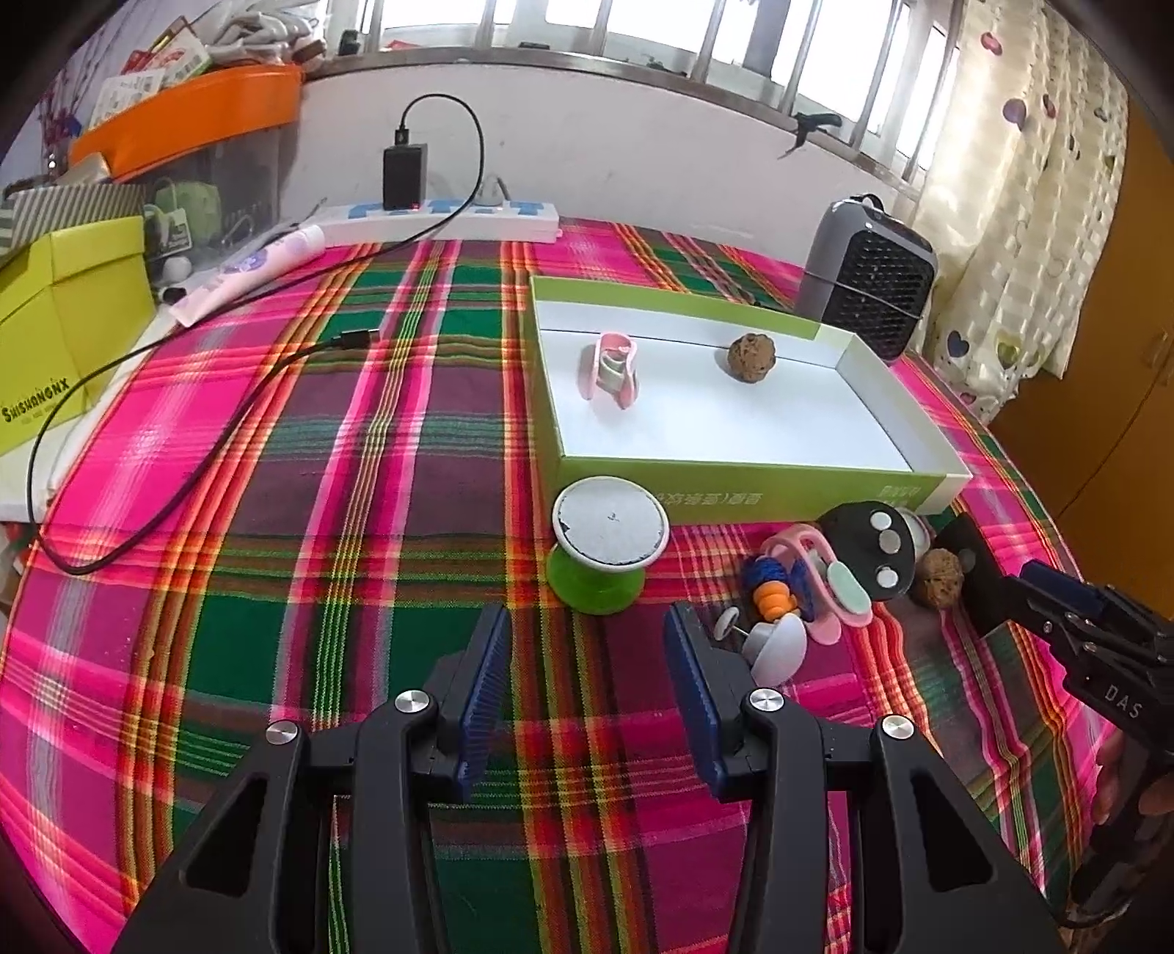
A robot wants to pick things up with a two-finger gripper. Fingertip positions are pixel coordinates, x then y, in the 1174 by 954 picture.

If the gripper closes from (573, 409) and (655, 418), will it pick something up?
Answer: No

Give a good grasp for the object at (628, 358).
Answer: [[567, 371], [649, 385]]

